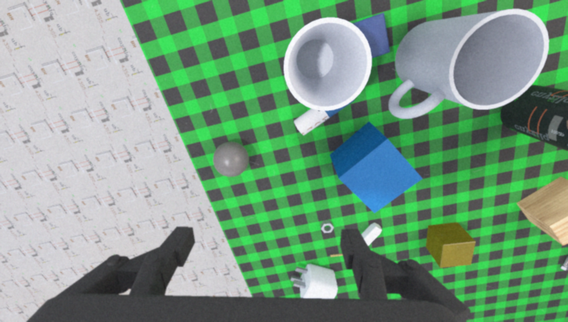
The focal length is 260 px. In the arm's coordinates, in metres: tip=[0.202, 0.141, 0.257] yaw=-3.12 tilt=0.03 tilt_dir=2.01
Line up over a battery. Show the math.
Battery: at (314, 119)
Where the gripper would land: (278, 119)
Error right in the picture ≈ 0.042 m
Error up in the picture ≈ 0.007 m
Picture right, in the arm's axes = (cos(yaw), sin(yaw)) = (cos(-3.12), sin(-3.12)) = (-1.000, -0.022)
Picture up, in the arm's axes = (-sin(yaw), cos(yaw)) = (0.022, -1.000)
Move = error right × picture right + error up × picture up = 0.042 × (-1.000, -0.022) + 0.007 × (0.022, -1.000) = (-0.042, -0.008) m
New position = tip + move = (0.202, 0.141) + (-0.042, -0.008) = (0.160, 0.133) m
Length of the move = √((-0.042)² + (-0.008)²) = 0.043 m
Already lined up (within 0.02 m)? 0.043 ≥ 0.02, so no
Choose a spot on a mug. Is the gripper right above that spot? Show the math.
Mug: at (479, 63)
Where the gripper would land: (278, 119)
Error right in the picture ≈ 0.196 m
Error up in the picture ≈ 0.068 m
Picture right, in the arm's axes = (cos(yaw), sin(yaw)) = (cos(-3.12), sin(-3.12)) = (-1.000, -0.022)
Picture up, in the arm's axes = (-sin(yaw), cos(yaw)) = (0.022, -1.000)
Move = error right × picture right + error up × picture up = 0.196 × (-1.000, -0.022) + 0.068 × (0.022, -1.000) = (-0.195, -0.072) m
New position = tip + move = (0.202, 0.141) + (-0.195, -0.072) = (0.007, 0.069) m
Length of the move = √((-0.195)² + (-0.072)²) = 0.208 m
Lined up (within 0.02 m)? 0.208 ≥ 0.02, so no
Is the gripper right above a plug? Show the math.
Plug: at (371, 233)
Where the gripper would land: (278, 119)
Error right in the picture ≈ 0.133 m
Error up in the picture ≈ -0.162 m
Picture right, in the arm's axes = (cos(yaw), sin(yaw)) = (cos(-3.12), sin(-3.12)) = (-1.000, -0.022)
Picture up, in the arm's axes = (-sin(yaw), cos(yaw)) = (0.022, -1.000)
Move = error right × picture right + error up × picture up = 0.133 × (-1.000, -0.022) + (-0.162) × (0.022, -1.000) = (-0.137, 0.159) m
New position = tip + move = (0.202, 0.141) + (-0.137, 0.159) = (0.065, 0.300) m
Length of the move = √((-0.137)² + 0.159²) = 0.210 m
Lined up (within 0.02 m)? 0.210 ≥ 0.02, so no
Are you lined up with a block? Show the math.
Block: at (373, 168)
Where the gripper would land: (278, 119)
Error right in the picture ≈ 0.102 m
Error up in the picture ≈ -0.034 m
Picture right, in the arm's axes = (cos(yaw), sin(yaw)) = (cos(-3.12), sin(-3.12)) = (-1.000, -0.022)
Picture up, in the arm's axes = (-sin(yaw), cos(yaw)) = (0.022, -1.000)
Move = error right × picture right + error up × picture up = 0.102 × (-1.000, -0.022) + (-0.034) × (0.022, -1.000) = (-0.103, 0.032) m
New position = tip + move = (0.202, 0.141) + (-0.103, 0.032) = (0.099, 0.173) m
Length of the move = √((-0.103)² + 0.032²) = 0.108 m
Lined up (within 0.02 m)? 0.108 ≥ 0.02, so no
